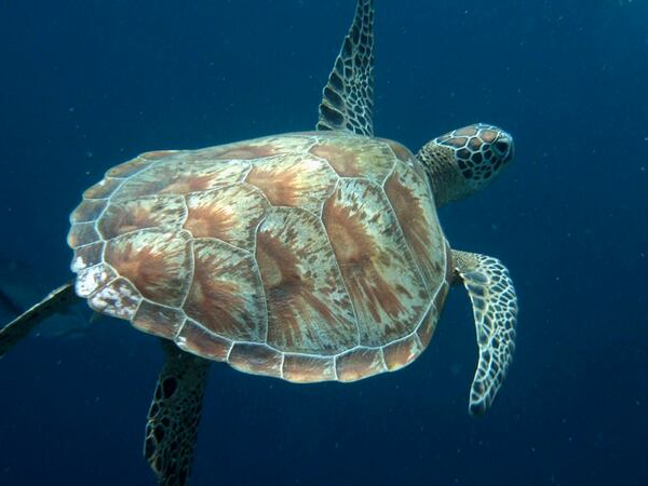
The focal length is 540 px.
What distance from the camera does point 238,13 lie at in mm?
16523

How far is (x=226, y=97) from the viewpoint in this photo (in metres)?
15.0

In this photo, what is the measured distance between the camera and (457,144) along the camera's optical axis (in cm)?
435

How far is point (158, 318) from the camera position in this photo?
2452 mm

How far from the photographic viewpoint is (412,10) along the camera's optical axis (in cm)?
1774

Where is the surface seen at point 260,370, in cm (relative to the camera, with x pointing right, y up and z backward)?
(-28, -58, -247)

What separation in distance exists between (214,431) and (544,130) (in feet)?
42.9

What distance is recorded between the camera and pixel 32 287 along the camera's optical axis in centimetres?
550

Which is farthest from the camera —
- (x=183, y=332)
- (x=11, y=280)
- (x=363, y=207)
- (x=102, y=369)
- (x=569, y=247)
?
(x=569, y=247)

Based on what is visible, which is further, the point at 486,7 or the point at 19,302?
the point at 486,7

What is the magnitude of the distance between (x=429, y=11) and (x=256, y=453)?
580 inches

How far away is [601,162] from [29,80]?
682 inches

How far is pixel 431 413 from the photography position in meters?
12.6

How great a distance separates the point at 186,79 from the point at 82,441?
9.58 metres

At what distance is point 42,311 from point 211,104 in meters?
13.1

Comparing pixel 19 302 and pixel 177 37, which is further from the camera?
pixel 177 37

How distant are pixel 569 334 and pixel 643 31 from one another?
44.2 ft

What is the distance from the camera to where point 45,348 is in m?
12.3

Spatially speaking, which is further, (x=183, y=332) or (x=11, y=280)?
(x=11, y=280)

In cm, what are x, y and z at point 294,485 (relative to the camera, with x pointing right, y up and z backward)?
(-66, -546, -1229)

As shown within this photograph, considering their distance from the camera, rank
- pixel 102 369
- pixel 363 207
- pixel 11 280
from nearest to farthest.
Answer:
pixel 363 207 < pixel 11 280 < pixel 102 369

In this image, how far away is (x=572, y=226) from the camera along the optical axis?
15.5 metres

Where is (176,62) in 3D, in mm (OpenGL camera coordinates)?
(-4171, 5138, -15663)
